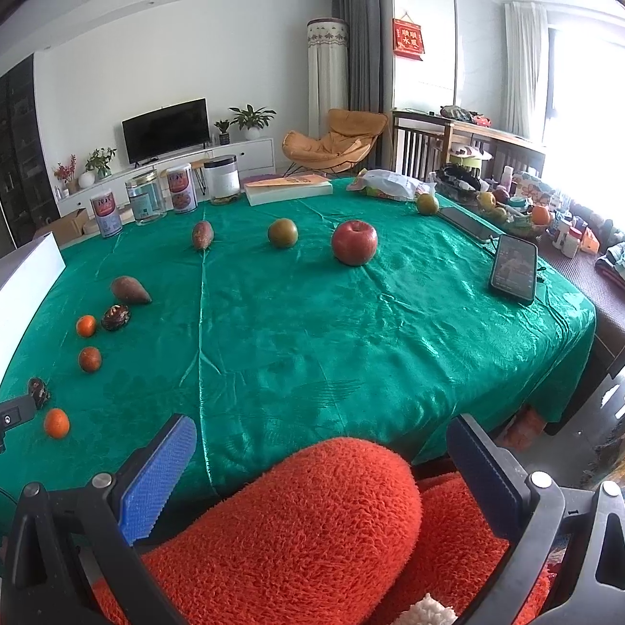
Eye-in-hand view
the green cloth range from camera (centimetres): 31.4
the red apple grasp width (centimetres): 6.5
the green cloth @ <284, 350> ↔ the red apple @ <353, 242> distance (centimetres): 19.1
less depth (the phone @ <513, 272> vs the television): phone
